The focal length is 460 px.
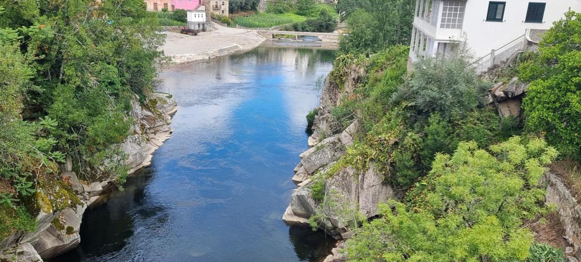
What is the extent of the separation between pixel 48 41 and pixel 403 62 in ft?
80.6

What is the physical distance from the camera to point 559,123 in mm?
17795

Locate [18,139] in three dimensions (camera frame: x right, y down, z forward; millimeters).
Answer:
(-11155, 355, 18498)

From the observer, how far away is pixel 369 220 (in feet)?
84.0

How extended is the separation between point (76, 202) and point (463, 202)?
19.2 metres

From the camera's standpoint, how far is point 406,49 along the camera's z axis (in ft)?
129

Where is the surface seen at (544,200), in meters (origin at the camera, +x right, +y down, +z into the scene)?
(9.84, 2.69, 17.93)

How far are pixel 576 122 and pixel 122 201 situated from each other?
2434cm

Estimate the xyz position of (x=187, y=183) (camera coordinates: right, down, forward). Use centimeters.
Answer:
(-695, 356, 3071)

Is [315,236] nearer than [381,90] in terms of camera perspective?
Yes

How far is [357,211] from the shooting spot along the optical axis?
19.8 metres

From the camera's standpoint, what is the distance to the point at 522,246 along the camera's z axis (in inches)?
463

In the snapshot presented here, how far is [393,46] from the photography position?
45.3 metres

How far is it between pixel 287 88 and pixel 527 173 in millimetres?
42794

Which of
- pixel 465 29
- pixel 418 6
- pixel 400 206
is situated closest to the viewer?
pixel 400 206

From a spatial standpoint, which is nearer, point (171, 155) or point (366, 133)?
point (366, 133)

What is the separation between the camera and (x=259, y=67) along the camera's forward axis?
70.0 m

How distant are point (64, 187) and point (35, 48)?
749cm

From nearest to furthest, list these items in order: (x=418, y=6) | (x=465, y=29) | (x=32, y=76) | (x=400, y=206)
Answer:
1. (x=400, y=206)
2. (x=32, y=76)
3. (x=465, y=29)
4. (x=418, y=6)

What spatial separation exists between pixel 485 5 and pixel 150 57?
23910 mm

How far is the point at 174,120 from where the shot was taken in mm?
43647

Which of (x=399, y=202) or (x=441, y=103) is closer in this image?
(x=399, y=202)

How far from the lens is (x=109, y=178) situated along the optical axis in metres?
30.0
